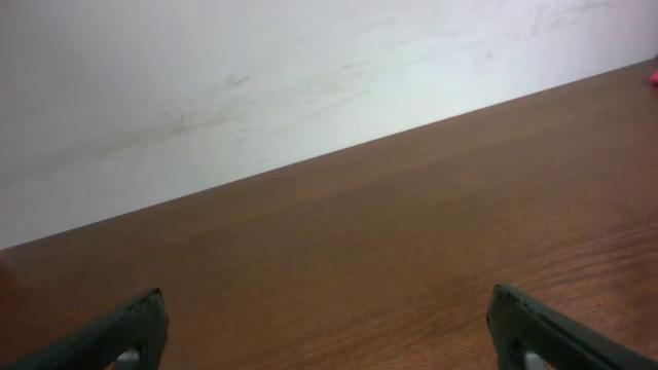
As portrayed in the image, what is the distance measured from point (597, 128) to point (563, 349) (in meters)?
0.556

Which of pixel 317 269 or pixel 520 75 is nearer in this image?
pixel 317 269

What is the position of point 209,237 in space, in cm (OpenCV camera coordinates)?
(-17.2, 7.4, 47.5)

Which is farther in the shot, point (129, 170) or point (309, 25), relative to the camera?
point (129, 170)

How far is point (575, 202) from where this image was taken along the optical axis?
36.2cm

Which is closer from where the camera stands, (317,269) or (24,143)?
(317,269)

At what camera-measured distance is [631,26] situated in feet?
2.088

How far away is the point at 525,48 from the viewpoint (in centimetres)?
61.8

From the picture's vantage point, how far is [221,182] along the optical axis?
625 mm

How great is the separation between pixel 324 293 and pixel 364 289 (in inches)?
1.59

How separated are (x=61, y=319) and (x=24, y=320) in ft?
0.202

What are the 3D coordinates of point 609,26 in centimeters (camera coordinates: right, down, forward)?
(53.0, -30.4, 62.8)

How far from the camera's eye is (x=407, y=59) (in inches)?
23.14

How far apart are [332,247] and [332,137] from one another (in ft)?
0.936

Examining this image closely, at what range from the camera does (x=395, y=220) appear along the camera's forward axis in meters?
0.411

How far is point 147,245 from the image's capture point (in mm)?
499

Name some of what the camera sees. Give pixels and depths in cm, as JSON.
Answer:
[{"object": "white wall", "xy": [258, 82], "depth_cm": 56.0}]

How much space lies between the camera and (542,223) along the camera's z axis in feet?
1.139
